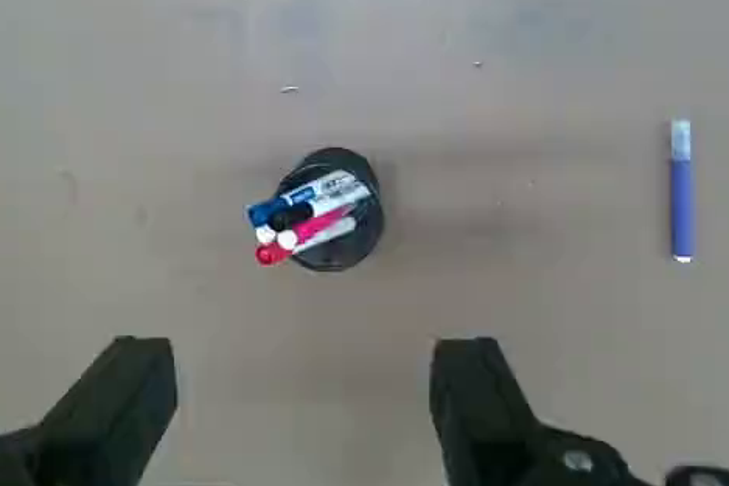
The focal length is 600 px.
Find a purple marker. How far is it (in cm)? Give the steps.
Pixel: (681, 179)
Edge pixels: (682, 120), (682, 261)
Apparent size = 261 − 120 = 141 px
Actual size ≈ 13.2 cm
Distance from the camera = focal length × actual size ÷ apparent size = 600 × 13.2 ÷ 141 = 56.2 cm
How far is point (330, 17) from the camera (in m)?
0.543
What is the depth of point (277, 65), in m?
0.553
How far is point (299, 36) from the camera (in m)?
0.547
